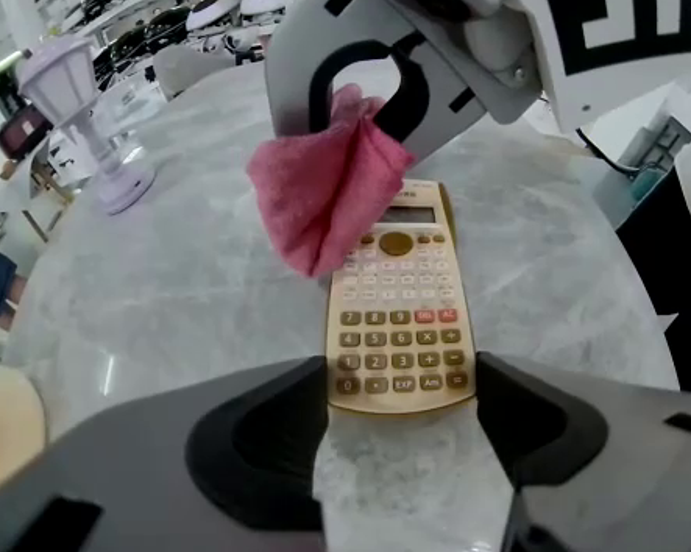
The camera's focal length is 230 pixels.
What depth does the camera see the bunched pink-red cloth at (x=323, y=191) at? 11.8cm
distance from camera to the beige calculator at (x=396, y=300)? 12.4cm
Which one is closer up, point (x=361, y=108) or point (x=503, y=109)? point (x=503, y=109)
